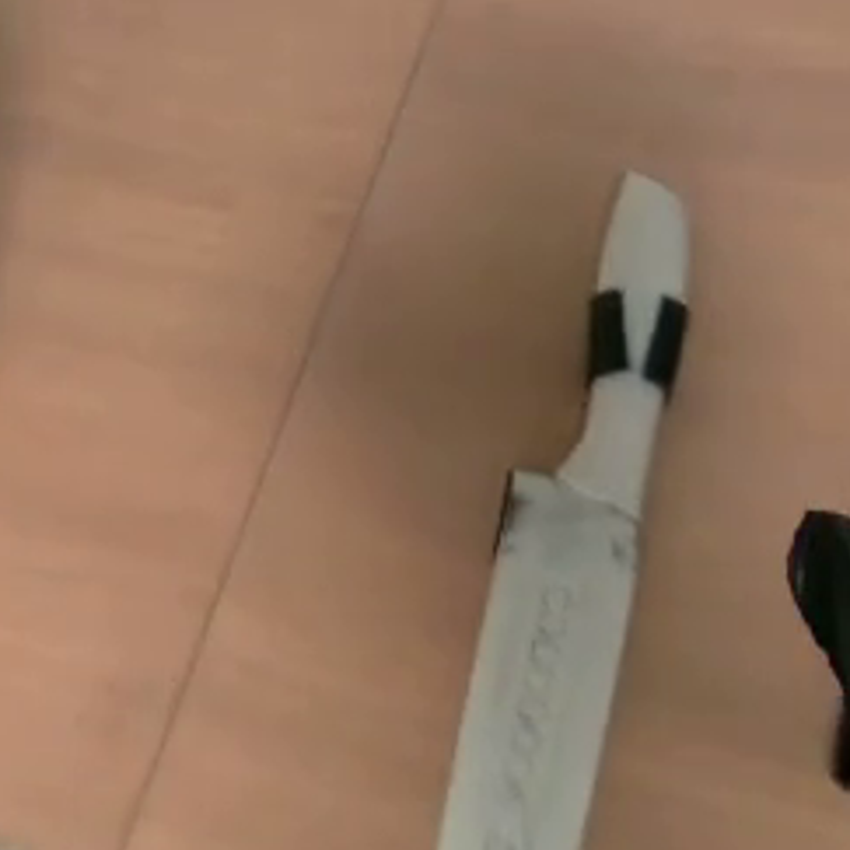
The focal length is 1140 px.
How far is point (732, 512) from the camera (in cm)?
36.6
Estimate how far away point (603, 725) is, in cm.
34.3
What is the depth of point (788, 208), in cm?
40.2
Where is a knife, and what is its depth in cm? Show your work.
Position in the image: (554, 697)
Endpoints: (490, 574), (631, 603)
Size in pixels = √((631 - 490)² + (603 - 574)²) = 144 px
Physical size ≈ 4.4 cm
Depth = focal length × physical size / size in pixels = 1140 × 4.4 / 144 = 34.8 cm
